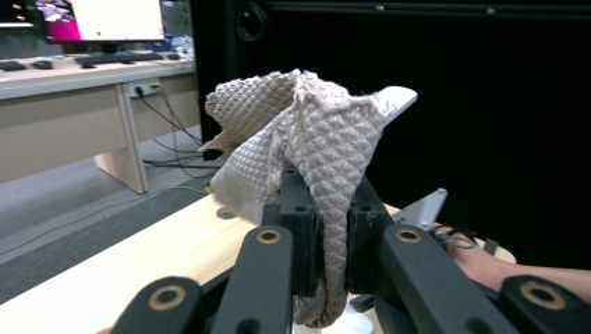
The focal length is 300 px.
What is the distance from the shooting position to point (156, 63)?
5.597 feet

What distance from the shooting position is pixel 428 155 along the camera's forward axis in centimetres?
124.1

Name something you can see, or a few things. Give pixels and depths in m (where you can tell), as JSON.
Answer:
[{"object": "monitor", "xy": [114, 17], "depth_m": 1.706}, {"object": "cloth", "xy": [300, 131]}]

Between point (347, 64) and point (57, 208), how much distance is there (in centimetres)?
175.4

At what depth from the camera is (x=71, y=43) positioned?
5.392 ft

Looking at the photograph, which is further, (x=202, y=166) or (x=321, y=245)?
(x=202, y=166)

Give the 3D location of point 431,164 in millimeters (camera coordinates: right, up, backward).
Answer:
(565, 11, -1247)

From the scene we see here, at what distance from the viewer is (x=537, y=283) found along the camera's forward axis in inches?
2.20

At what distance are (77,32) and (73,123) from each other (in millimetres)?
567

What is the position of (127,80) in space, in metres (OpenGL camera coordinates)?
(-0.859, 0.451, -1.543)

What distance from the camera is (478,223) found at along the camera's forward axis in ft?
3.99

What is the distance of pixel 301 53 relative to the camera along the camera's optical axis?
142.5 centimetres

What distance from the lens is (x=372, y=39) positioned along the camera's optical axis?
121.6 cm

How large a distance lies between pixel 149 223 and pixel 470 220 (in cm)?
153.8

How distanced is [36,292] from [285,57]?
1.31 m

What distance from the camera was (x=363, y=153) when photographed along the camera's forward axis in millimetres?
86

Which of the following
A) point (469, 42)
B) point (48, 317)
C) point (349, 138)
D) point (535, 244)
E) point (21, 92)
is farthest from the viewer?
point (21, 92)

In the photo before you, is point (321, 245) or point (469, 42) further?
point (469, 42)
